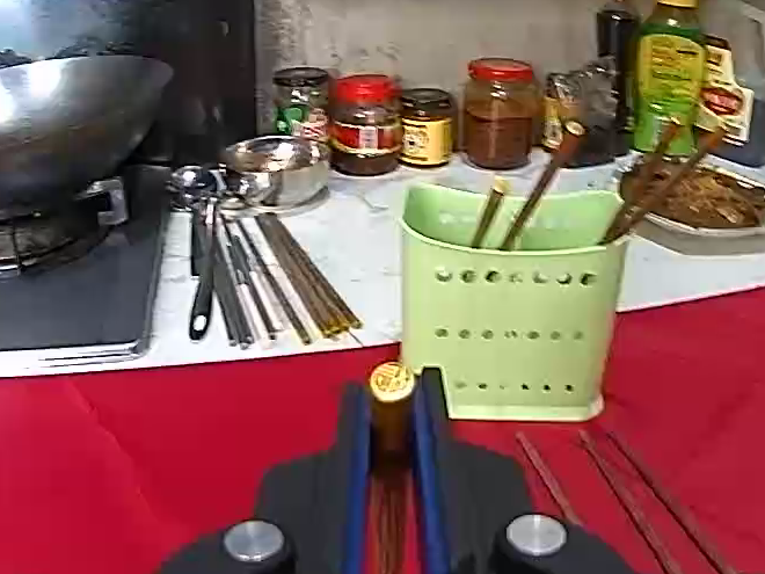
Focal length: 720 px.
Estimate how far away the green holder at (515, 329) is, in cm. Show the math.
Physical span ~ 13.2 cm
Edge pixels: (404, 300), (616, 308)
Span in the image = sqrt((616 - 404)**2 + (308 - 300)**2) = 212 px
Distance = focal length * physical span / span in the image = 720 * 13.2 / 212 = 44.8 cm
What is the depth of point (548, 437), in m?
0.443
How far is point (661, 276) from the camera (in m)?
0.640
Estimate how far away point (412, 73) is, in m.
0.912
